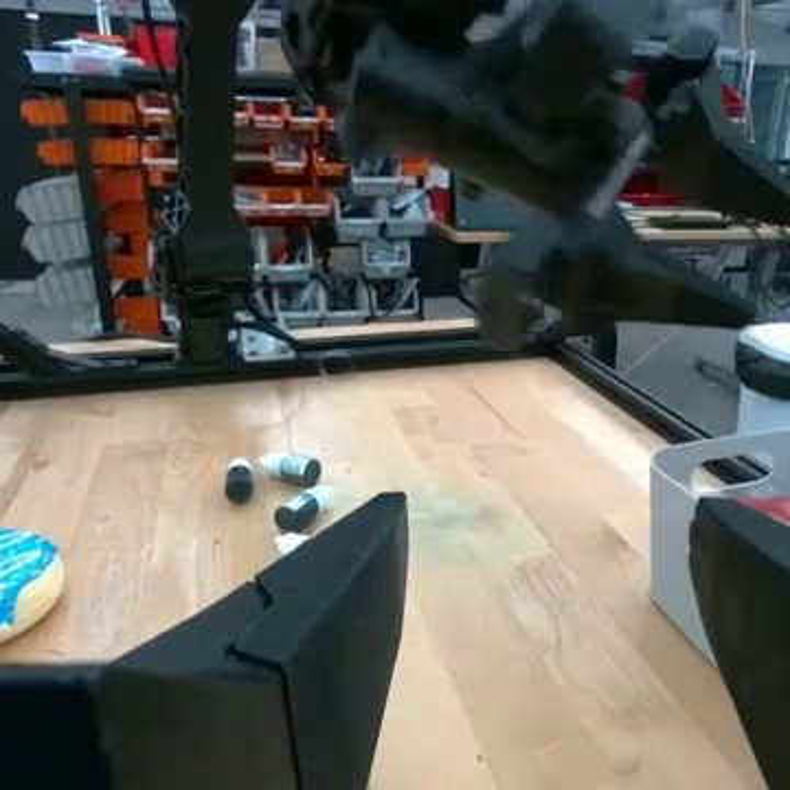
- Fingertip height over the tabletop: 18.8 cm
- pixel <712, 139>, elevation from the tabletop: 23.5 cm
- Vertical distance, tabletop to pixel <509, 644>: 0.0 cm
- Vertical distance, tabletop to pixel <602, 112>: 24.6 cm
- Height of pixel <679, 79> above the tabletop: 26.1 cm
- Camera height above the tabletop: 24.6 cm
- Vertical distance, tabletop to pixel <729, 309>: 17.3 cm
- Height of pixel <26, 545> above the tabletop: 3.1 cm
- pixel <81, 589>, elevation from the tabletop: 0.0 cm
